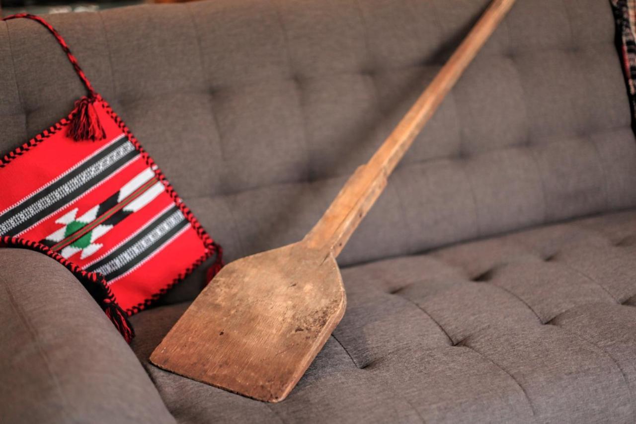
1. how much behind the point at [12, 273] is the pillow corner tassel at [86, 122]
Don't use digits.
twenty-four centimetres
2. Range to the wooden paddle blade? Don't use digits.
one hundred forty-four centimetres
3. Check whether the distance from the camera to the point at [342, 354] exceeds 200 centimetres. (yes/no)
no
4. the camera and the point at [98, 251] less than 80 centimetres apart? (yes/no)
no
5. Give me the direct distance from the point at [12, 273] to the pillow corner tassel at [86, 122]. Don't use digits.
thirty-five centimetres
6. Camera distance of the point at [503, 354]? Don't use digits.
one hundred forty-three centimetres
